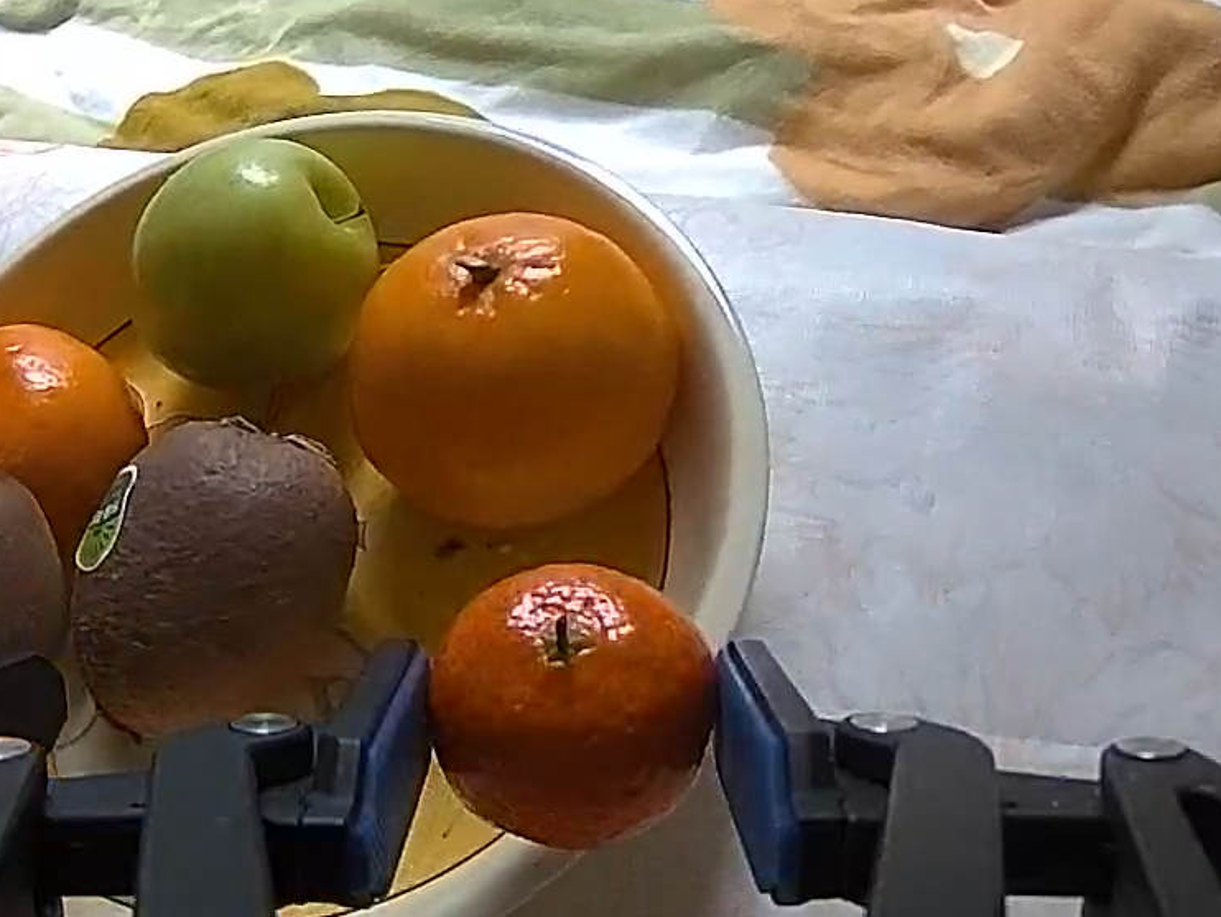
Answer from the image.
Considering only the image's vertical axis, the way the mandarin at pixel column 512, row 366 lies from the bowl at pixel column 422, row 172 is down.
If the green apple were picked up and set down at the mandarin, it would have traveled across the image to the right.
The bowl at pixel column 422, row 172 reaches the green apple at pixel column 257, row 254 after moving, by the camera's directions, 30 mm to the left, 23 mm down and 37 mm back.
